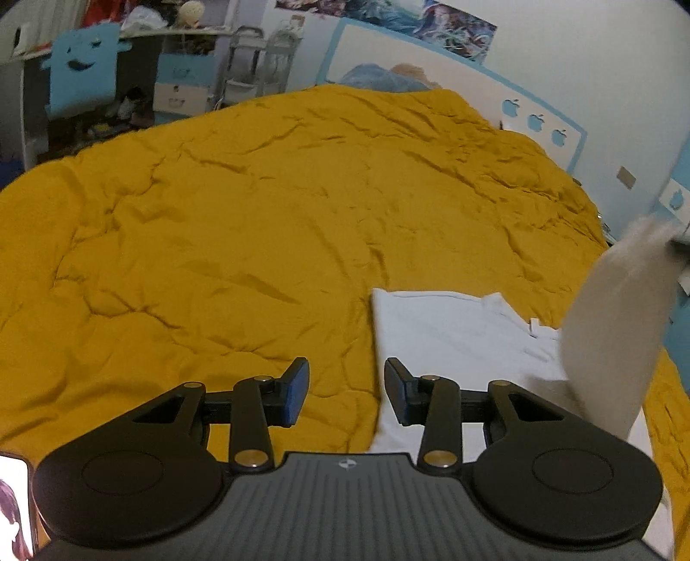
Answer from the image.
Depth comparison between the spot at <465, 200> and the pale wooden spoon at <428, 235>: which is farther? The camera can't see the pale wooden spoon from here.
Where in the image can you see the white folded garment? <449, 332>
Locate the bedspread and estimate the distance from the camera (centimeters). <216, 237>, 35 centimeters
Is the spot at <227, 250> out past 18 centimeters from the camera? yep
